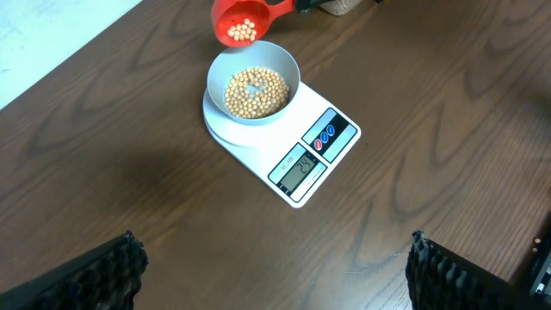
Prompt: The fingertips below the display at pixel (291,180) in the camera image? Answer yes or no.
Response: Yes.

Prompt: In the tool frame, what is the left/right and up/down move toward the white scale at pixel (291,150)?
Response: Move the gripper 0.019 meters right and 0.095 meters down.

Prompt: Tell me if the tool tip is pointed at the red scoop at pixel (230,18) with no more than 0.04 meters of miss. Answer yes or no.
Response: No.

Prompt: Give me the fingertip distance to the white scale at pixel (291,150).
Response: The gap is 0.302 meters.

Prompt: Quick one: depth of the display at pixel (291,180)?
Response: That's 0.383 meters.

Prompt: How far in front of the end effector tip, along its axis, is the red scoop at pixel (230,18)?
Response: 0.258 meters or so.

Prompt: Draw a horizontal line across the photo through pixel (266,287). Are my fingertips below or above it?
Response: The fingertips appear above pixel (266,287) in the photo.

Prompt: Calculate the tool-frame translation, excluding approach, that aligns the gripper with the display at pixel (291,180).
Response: The in-plane displacement from the gripper axis to the display at pixel (291,180) amounts to 0.019 meters right and 0.128 meters down.

